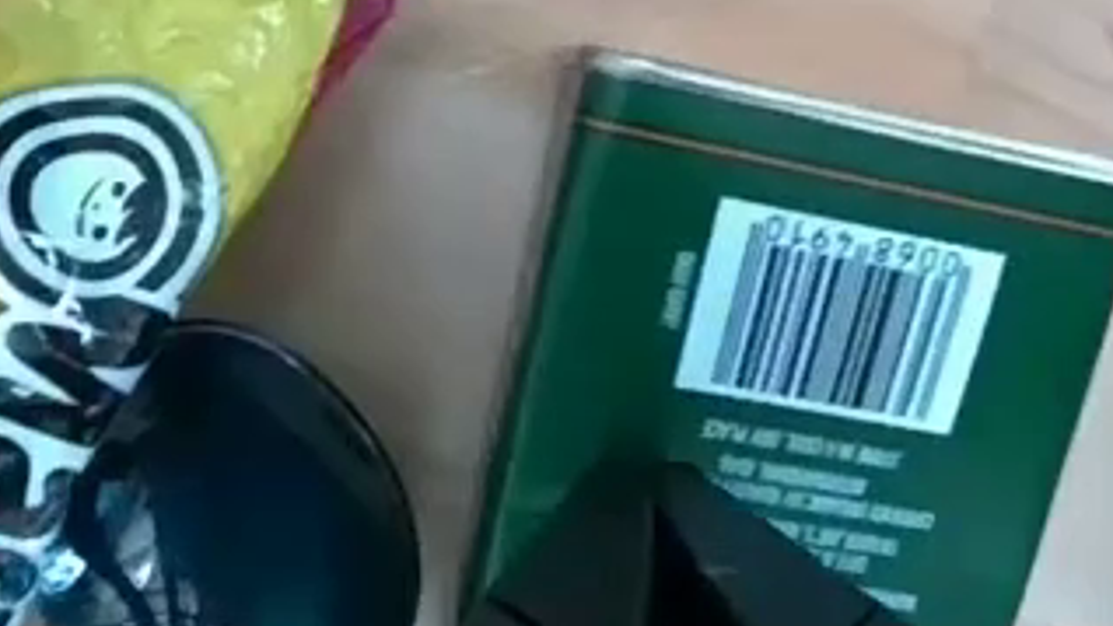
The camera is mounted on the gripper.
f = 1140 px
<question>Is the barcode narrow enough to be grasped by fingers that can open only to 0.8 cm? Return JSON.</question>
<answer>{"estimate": false}</answer>
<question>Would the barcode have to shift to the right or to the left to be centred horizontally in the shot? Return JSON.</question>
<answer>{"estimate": "left"}</answer>
